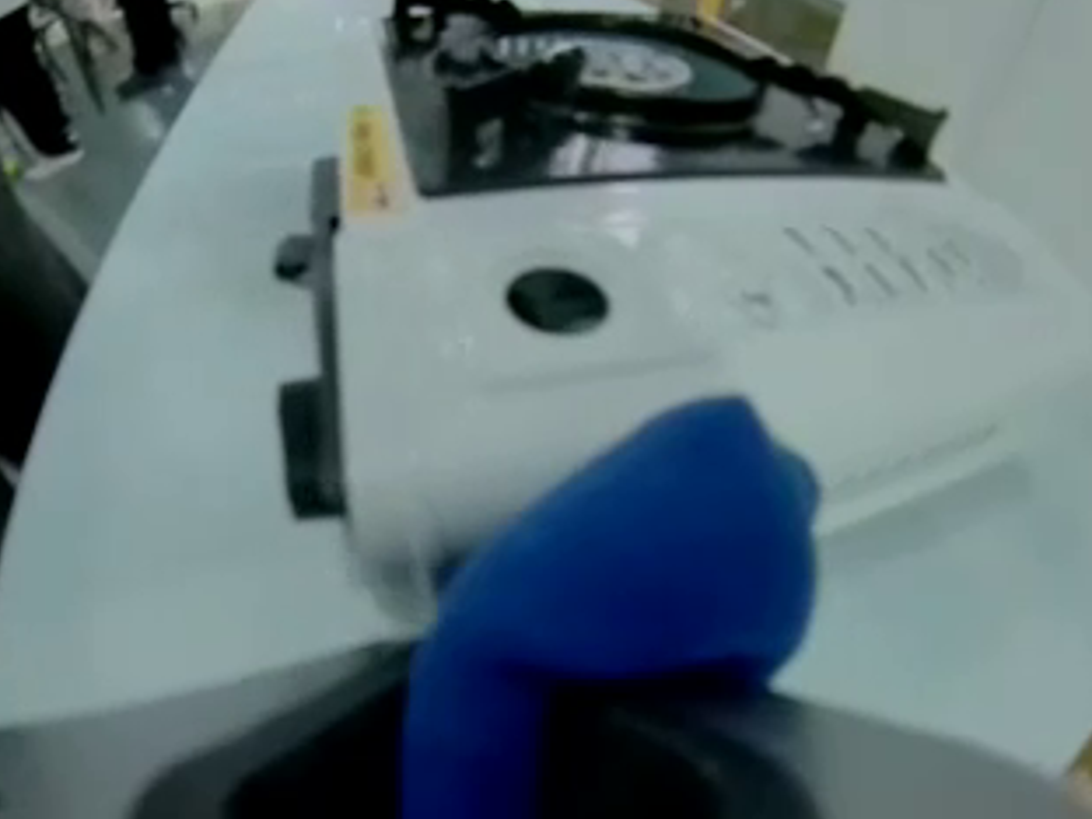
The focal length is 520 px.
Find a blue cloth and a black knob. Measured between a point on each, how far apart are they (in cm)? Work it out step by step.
Blue cloth: pixel (607, 558), depth ≈ 7.9 cm
Black knob: pixel (558, 295), depth ≈ 11.0 cm
Difference in the image plane ≈ 4.6 cm
Depth difference = 11.0 - 7.9 = 3.1 cm
Straight-line distance = sqrt(difference in the image plane^2 + depth difference^2) = sqrt(4.6^2 + 3.1^2) = 5.5 cm
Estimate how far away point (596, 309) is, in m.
0.107
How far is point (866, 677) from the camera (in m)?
0.131
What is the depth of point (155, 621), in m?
0.139
